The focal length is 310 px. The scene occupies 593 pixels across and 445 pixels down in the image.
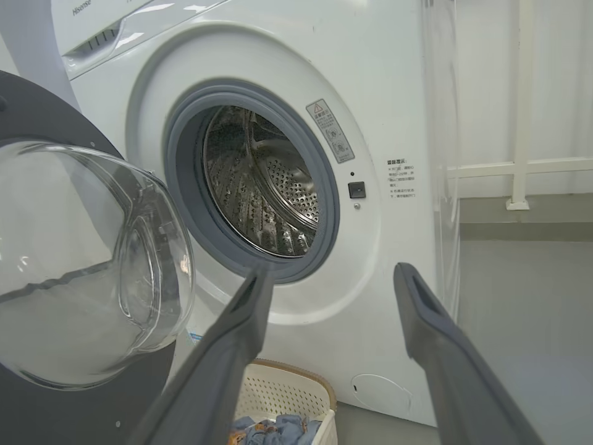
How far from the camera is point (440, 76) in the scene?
0.33m

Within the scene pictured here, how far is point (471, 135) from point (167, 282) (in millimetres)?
988

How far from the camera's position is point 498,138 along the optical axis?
3.025 ft

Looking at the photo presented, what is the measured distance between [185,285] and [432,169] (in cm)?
34.3

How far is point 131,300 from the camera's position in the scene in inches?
14.28

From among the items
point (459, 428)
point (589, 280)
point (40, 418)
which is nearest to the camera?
point (459, 428)

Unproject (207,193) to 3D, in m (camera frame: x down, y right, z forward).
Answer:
(-0.054, -0.162, 0.576)

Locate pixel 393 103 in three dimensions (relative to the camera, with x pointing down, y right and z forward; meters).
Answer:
(-0.120, 0.097, 0.301)

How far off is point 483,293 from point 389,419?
1.387 feet

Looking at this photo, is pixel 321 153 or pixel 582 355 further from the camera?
pixel 582 355

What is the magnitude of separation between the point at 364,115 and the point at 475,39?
0.82 meters

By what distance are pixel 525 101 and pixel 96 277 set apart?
3.570ft

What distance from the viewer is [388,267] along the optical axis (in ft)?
1.24

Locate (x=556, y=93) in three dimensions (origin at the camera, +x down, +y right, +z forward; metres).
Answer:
(-0.375, 0.749, 0.808)

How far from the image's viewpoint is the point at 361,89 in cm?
31.1

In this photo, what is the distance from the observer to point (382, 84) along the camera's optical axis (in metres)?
0.30

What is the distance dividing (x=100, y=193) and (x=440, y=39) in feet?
1.36

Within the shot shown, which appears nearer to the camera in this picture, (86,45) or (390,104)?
(390,104)

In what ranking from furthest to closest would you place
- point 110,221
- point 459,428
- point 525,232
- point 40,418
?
point 525,232, point 110,221, point 40,418, point 459,428

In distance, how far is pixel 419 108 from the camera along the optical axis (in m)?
0.29

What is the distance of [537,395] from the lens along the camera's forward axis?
49.2cm

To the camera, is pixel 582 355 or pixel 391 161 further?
pixel 582 355

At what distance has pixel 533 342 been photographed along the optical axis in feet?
1.92
